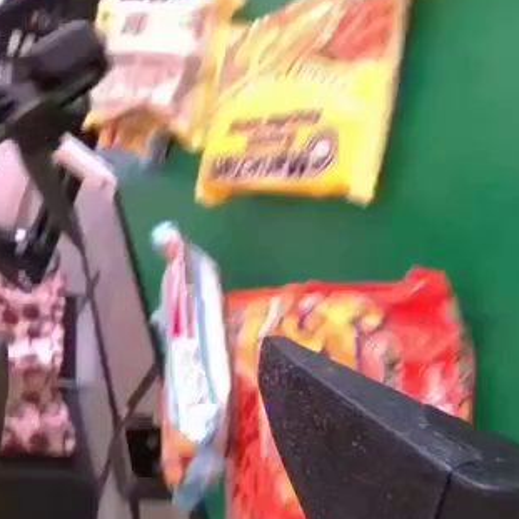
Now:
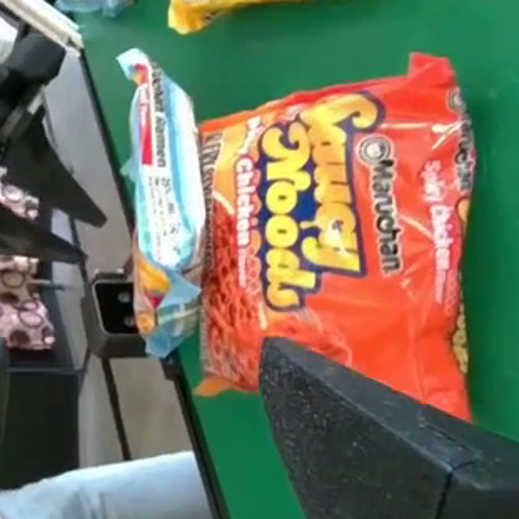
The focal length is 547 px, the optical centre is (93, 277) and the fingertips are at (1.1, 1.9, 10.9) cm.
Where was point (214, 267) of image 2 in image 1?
[238, 435]
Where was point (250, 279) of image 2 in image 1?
[271, 452]
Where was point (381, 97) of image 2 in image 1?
[385, 303]
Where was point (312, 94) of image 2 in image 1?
[326, 286]
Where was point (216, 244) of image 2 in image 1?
[240, 414]
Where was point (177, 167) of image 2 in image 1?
[205, 340]
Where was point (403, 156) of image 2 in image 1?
[407, 357]
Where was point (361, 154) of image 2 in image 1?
[371, 351]
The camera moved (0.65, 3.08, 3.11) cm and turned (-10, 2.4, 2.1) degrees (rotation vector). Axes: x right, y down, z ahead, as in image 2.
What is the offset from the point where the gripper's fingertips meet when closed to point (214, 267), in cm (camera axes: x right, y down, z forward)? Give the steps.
Same point in image 1: (238, 435)
Lens distortion: small
Without the rotation = (238, 435) rotated by (10, -2.4, -2.1) degrees = (213, 330)
Disparity in y = 330 - 267 = 63 px
Pixels from centre = 330 - 277 = 53 px
Depth = (focal length * move down - pixels from centre * move ahead) / disparity = (547 * 3.08 - 53 * 3.11) / 63 = (1684.76 - 164.83) / 63 = 1519.93 / 63 = 24.1 cm
Right of the camera = (x - centre x) * depth / focal length = (214 - 93) * 24.1 / 547 = 5.3 cm
Down from the camera = (y - centre y) * depth / focal length = (267 - 277) * 24.1 / 547 = -0.4 cm
From the fingertips = (right, down, depth) - fingertips = (5.3, -0.4, 24.1) - (1.1, 1.9, 10.9) = (4.2, -2.3, 13.2) cm
If I closed now, would that point be between the fingertips? no
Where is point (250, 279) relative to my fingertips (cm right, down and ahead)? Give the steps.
Same point in image 1: (271, 452)
Lens distortion: small
Without the rotation = (271, 452) rotated by (10, -2.4, -2.1) degrees = (244, 344)
Disparity in y = 344 - 279 = 65 px
Pixels from centre = 344 - 277 = 67 px
Depth = (focal length * move down - pixels from centre * move ahead) / disparity = (547 * 3.08 - 67 * 3.11) / 65 = (1684.76 - 208.37) / 65 = 1476.39 / 65 = 22.7 cm
Right of the camera = (x - centre x) * depth / focal length = (250 - 93) * 22.7 / 547 = 6.5 cm
Down from the camera = (y - centre y) * depth / focal length = (279 - 277) * 22.7 / 547 = 0.1 cm
From the fingertips = (right, down, depth) - fingertips = (6.5, 0.1, 22.7) - (1.1, 1.9, 10.9) = (5.4, -1.8, 11.8) cm
If I closed now, would that point be between the fingertips? no
